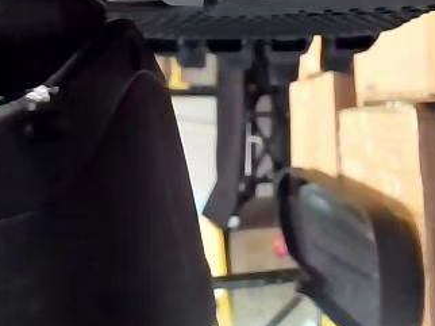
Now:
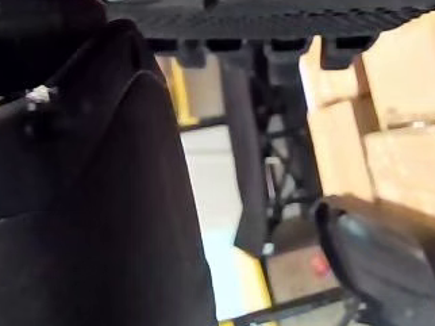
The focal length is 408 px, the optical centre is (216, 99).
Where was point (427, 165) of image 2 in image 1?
[395, 145]
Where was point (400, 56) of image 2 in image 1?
hidden
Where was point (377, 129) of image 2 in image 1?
[353, 105]
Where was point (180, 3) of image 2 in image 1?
on the gripper
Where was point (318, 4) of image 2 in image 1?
on the gripper
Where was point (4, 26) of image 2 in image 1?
on the gripper
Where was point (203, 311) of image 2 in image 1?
on the gripper
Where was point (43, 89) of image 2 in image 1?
on the gripper
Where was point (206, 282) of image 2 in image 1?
on the gripper
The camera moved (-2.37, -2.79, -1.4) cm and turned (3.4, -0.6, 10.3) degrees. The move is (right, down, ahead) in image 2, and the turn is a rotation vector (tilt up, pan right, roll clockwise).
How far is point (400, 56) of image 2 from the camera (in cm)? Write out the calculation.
Match in image 1: hidden, so can't triangulate
Estimated depth ≈ 40.0 cm
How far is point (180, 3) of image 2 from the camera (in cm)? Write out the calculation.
Match in image 1: it moves with the camera, so can't triangulate
Estimated depth ≈ 7.9 cm
